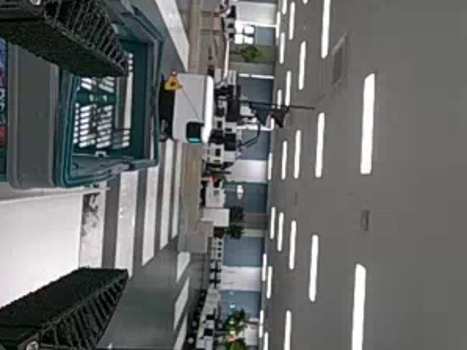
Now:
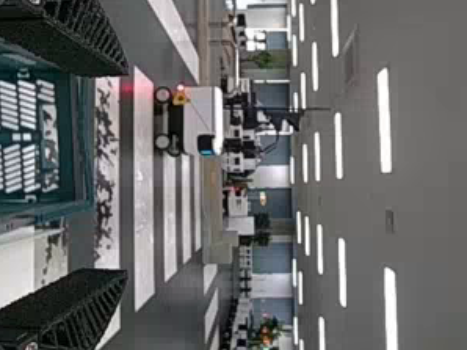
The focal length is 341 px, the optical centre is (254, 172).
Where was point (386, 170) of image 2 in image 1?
[365, 171]
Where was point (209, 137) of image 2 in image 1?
[198, 125]
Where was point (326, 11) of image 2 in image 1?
[318, 13]
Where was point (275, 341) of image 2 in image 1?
[241, 332]
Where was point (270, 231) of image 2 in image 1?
[243, 225]
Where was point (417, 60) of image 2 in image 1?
[404, 69]
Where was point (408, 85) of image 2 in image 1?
[393, 92]
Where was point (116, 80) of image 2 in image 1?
hidden
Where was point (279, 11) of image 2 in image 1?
[270, 7]
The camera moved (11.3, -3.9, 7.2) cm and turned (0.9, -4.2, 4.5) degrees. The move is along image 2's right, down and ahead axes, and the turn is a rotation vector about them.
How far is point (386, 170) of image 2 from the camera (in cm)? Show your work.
Same point in image 1: (365, 171)
Lens distortion: small
With the camera's turn undone = (365, 171) rotated by (-0.9, 4.2, -4.5) degrees = (393, 166)
Parallax in x = 393 - 386 = 7 px, too small to triangulate
Estimated depth ≈ 412.8 cm
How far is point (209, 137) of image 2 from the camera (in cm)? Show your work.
Same point in image 1: (198, 125)
Lens distortion: small
With the camera's turn undone = (198, 125) rotated by (-0.9, 4.2, -4.5) degrees = (220, 134)
Parallax in x = 220 - 209 = 11 px
Pixels from centre = 220 - 254 = -34 px
Depth = (focal length × move right - pixels from centre × move ahead) / parallax = (341 × 11.3 - (-34) × 7.2) / 11 = (3853.3 - (-244.8)) / 11 = 4098.1 / 11 = 372.6 cm
